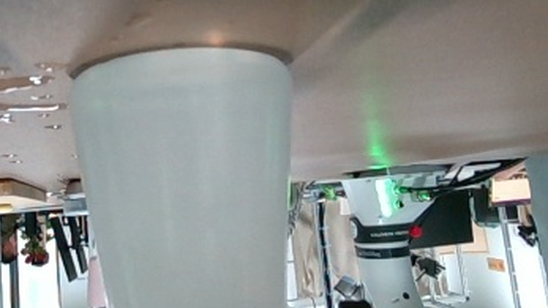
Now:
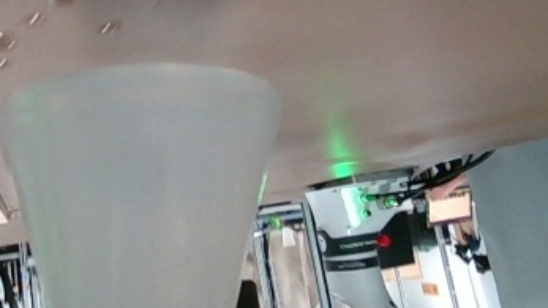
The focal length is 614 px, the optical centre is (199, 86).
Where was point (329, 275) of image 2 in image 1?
[358, 261]
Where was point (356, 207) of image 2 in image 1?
[388, 198]
